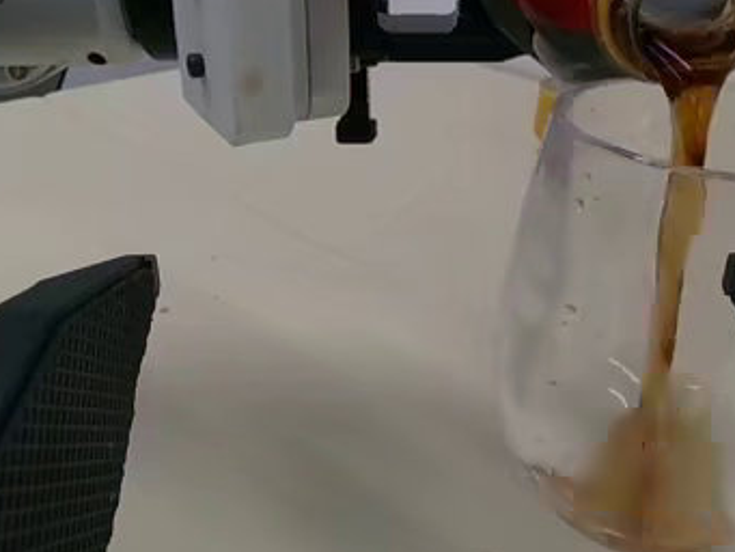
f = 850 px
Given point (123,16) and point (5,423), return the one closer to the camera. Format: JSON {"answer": "point (5,423)"}
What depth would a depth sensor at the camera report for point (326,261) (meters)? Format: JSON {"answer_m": 0.501}
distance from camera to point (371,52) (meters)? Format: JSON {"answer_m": 0.215}
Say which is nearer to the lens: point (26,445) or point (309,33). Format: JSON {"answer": "point (26,445)"}
